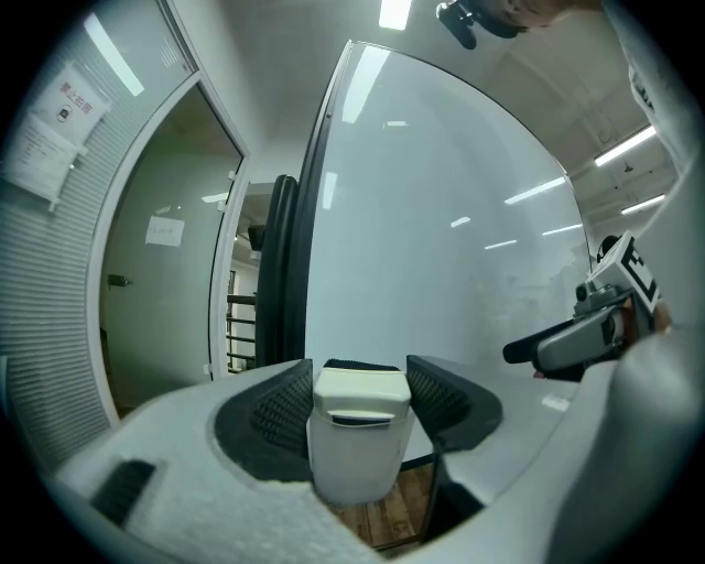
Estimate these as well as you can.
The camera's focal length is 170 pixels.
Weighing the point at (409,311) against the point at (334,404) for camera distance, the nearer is the point at (334,404).
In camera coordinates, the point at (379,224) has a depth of 0.155 meters.
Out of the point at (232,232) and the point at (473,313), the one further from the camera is the point at (232,232).
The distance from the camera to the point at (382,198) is 0.158 meters.
